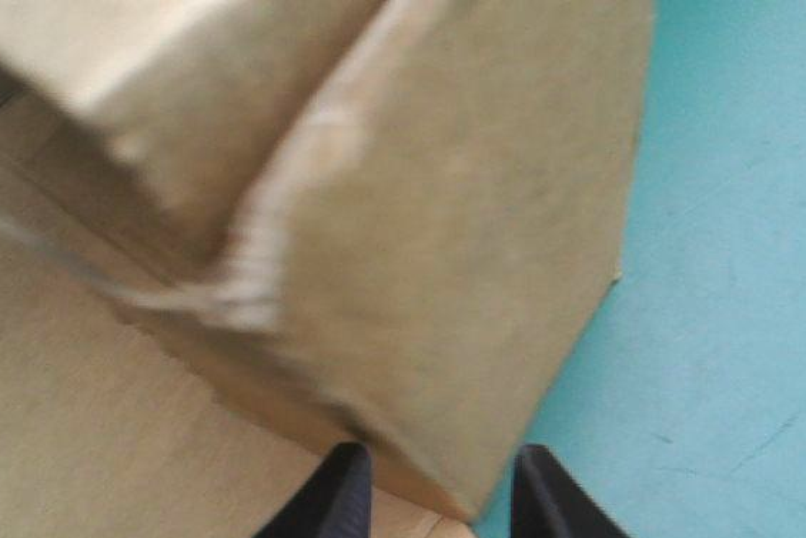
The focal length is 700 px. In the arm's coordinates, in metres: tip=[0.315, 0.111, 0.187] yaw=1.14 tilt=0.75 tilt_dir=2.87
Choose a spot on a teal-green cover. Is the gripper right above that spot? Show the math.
Teal-green cover: at (748, 286)
Where the gripper would land: (482, 536)
Offset right in the picture ~ 0.090 m
Offset up in the picture ~ 0.083 m
Picture right, in the arm's axes = (cos(yaw), sin(yaw)) = (cos(1.14), sin(1.14)) = (0.418, 0.909)
Picture up, in the arm's axes = (-sin(yaw), cos(yaw)) = (-0.909, 0.418)
Move = offset right * picture right + offset up * picture up = 0.090 * (0.418, 0.909) + 0.083 * (-0.909, 0.418) = (-0.038, 0.117) m
Goal = tip + move = (0.315, 0.111) + (-0.038, 0.117) = (0.277, 0.228) m
Length of the move = sqrt((-0.038)**2 + 0.117**2) = 0.123 m
Lined up (within 0.02 m)? 0.123 >= 0.02, so no
